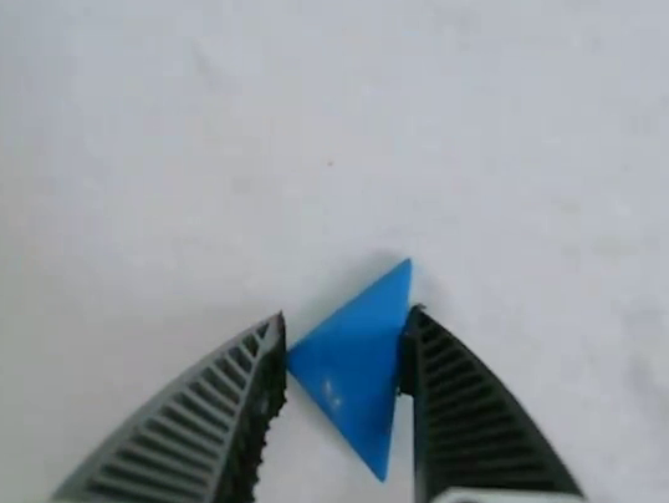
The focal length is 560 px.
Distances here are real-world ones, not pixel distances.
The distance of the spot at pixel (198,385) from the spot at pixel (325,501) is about 0.053m.
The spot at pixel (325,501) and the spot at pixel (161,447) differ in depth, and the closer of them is the spot at pixel (161,447).
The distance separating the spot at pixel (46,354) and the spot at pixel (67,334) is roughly 0.008m.
